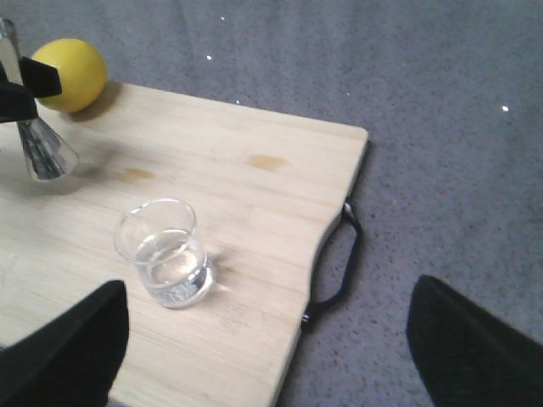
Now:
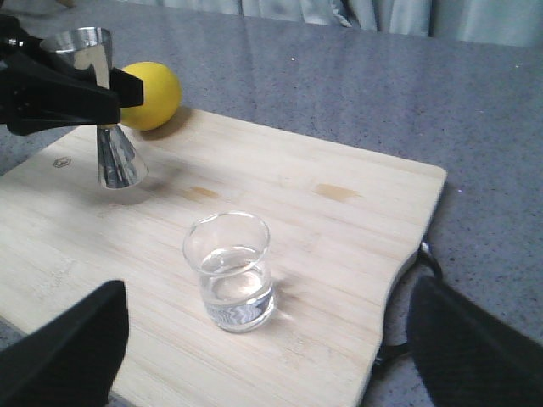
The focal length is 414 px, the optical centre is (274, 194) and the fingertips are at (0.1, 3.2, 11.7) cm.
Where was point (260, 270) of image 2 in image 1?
[195, 249]
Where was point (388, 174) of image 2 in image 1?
[314, 139]
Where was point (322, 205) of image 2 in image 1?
[254, 176]
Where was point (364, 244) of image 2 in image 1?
[293, 211]
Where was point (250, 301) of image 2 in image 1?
[190, 277]
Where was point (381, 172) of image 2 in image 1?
[308, 138]
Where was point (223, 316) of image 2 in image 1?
[163, 297]
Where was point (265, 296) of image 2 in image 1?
[202, 273]
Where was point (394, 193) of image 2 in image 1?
[320, 158]
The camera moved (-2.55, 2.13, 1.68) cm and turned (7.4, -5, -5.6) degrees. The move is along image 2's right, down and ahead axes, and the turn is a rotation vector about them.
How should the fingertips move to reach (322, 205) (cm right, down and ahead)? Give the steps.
Match in image 1: (254, 176)
Lens distortion: small
Without the rotation = (254, 176) rotated by (-7.4, 5, 5.6) degrees = (289, 229)
Disparity in x = 289 − 322 = -33 px
Pixels from centre = 289 − 274 = 15 px
Depth = (focal length × move right − pixels from centre × move ahead) ÷ disparity = (414 × (-2.55) − 15 × 1.68) ÷ (-33) = (-1055.7 − 25.2) ÷ (-33) = -1080.9 ÷ (-33) = 32.8 cm
Right of the camera = (x − centre x) × depth ÷ focal length = (322 − 274) × 32.8 ÷ 414 = 3.8 cm
Down from the camera = (y − centre y) × depth ÷ focal length = (205 − 194) × 32.8 ÷ 414 = 0.9 cm
Offset = (right, down, depth) − fingertips = (3.8, 0.9, 32.8) − (0.1, 3.2, 11.7) = (3.7, -2.3, 21.1) cm
Between the fingers? no
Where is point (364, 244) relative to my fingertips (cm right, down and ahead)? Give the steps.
Match in image 1: (293, 211)
Lens distortion: small
Without the rotation = (293, 211) rotated by (-7.4, 5, 5.6) degrees = (326, 269)
Disparity in x = 326 − 364 = -38 px
Pixels from centre = 326 − 274 = 52 px
Depth = (focal length × move right − pixels from centre × move ahead) ÷ disparity = (414 × (-2.55) − 52 × 1.68) ÷ (-38) = (-1055.7 − 87.36) ÷ (-38) = -1143.06 ÷ (-38) = 30.1 cm
Right of the camera = (x − centre x) × depth ÷ focal length = (364 − 274) × 30.1 ÷ 414 = 6.5 cm
Down from the camera = (y − centre y) × depth ÷ focal length = (244 − 194) × 30.1 ÷ 414 = 3.6 cm
Offset = (right, down, depth) − fingertips = (6.5, 3.6, 30.1) − (0.1, 3.2, 11.7) = (6.4, 0.4, 18.4) cm
Between the fingers? no
